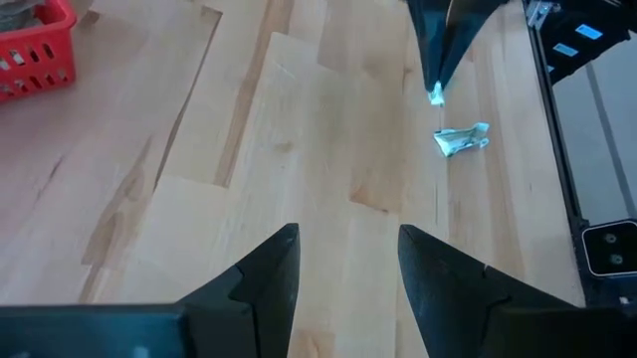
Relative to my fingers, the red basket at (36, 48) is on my left.
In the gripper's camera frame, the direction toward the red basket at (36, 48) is up.
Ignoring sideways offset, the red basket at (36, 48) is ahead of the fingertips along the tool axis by 8.6 cm.
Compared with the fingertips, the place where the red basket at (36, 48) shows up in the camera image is higher.
